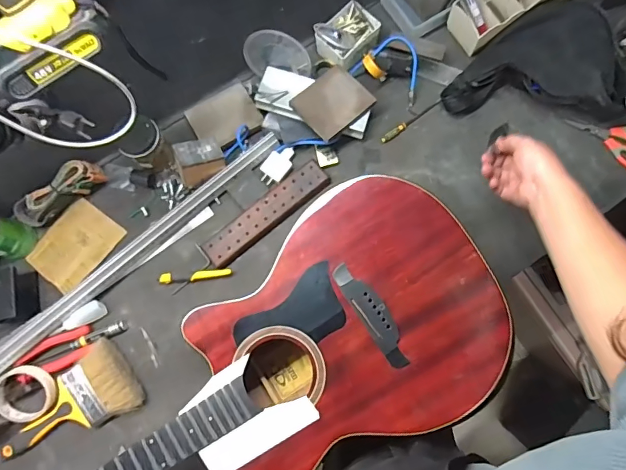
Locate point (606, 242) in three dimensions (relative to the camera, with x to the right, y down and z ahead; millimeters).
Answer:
(338, 9, 457)

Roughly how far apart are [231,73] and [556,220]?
0.595 m

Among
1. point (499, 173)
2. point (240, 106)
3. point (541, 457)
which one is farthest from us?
point (240, 106)

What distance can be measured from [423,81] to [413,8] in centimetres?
14.0

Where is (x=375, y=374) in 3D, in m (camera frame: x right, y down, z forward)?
(0.092, 0.202, 0.597)

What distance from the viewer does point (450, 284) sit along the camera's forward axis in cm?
60.8

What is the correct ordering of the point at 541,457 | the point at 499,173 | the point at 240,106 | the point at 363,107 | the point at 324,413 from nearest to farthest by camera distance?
the point at 541,457
the point at 324,413
the point at 499,173
the point at 363,107
the point at 240,106

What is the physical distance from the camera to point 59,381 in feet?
2.305

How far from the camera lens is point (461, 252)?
0.615 meters

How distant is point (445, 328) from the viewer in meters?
0.599

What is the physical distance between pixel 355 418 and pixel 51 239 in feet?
1.967

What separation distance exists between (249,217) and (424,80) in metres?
0.424

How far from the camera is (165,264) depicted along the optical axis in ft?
2.445

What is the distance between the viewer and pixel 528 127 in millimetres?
757

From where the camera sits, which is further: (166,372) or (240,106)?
(240,106)

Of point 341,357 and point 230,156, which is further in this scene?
point 230,156

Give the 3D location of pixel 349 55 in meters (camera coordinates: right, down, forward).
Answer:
(0.070, -0.329, 0.774)

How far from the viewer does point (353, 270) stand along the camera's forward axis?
24.25 inches

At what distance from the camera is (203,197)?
75.9cm

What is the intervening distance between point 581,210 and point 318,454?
1.535 ft

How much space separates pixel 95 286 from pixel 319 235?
0.402 meters

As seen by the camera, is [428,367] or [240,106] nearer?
[428,367]

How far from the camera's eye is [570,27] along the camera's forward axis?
29.17 inches
